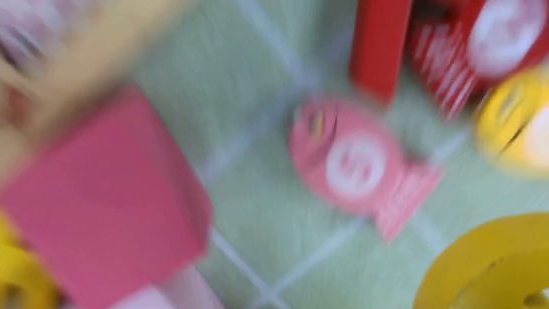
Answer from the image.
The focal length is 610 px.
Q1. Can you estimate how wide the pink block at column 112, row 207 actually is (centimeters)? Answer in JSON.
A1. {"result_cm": 4.7}

